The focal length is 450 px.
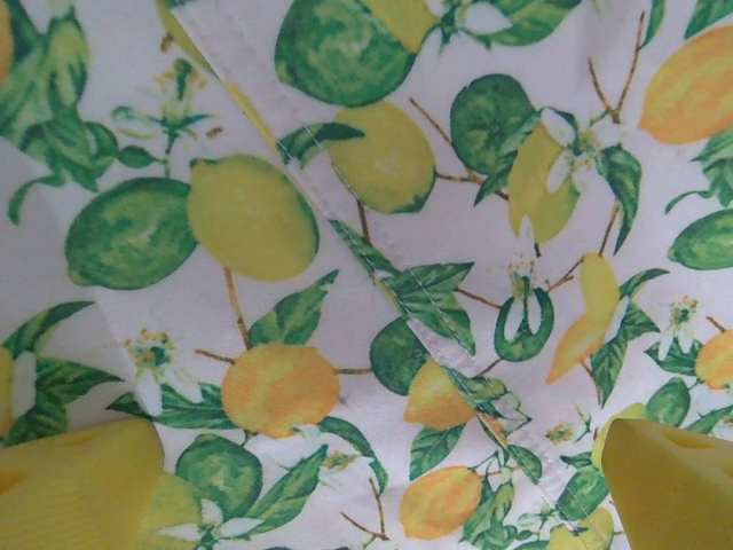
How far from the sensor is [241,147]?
3.12 inches

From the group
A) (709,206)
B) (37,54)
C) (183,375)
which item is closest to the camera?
(37,54)

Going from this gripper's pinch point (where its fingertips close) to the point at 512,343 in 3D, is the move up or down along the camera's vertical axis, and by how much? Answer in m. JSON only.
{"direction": "up", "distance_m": 0.019}

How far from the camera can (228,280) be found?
86 millimetres

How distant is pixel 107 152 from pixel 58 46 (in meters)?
0.016

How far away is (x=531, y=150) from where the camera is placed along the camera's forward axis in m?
0.094

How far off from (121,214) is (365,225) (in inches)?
1.72

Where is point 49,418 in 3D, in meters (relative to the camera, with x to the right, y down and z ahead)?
(-0.061, 0.027, 0.085)

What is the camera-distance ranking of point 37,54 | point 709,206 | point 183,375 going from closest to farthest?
1. point 37,54
2. point 183,375
3. point 709,206

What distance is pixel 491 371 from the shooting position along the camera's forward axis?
0.353ft

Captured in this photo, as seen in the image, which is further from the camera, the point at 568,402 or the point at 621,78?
the point at 568,402

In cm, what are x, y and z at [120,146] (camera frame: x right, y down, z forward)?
(-4.2, -2.2, 7.4)

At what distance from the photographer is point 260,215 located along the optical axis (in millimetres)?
83

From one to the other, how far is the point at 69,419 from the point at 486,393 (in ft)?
0.293

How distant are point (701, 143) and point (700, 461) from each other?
0.074 meters

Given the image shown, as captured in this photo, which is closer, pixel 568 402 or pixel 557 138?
pixel 557 138

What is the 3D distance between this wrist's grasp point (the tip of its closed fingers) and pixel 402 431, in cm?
1.5

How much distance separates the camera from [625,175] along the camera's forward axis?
0.334 feet

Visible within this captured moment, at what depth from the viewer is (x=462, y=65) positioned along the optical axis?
85 mm

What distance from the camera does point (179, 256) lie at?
0.082 metres

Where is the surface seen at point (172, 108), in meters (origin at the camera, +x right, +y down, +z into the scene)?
(-0.033, -0.028, 0.075)

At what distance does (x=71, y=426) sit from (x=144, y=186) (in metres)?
0.050

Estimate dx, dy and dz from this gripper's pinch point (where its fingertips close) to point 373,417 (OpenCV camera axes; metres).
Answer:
(-0.001, -0.003, 0.010)

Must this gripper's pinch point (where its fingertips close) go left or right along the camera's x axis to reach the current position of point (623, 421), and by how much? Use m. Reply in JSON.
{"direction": "right", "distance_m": 0.048}

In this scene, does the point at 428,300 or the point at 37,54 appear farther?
the point at 428,300

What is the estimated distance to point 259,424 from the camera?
0.310ft

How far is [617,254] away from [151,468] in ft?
0.381
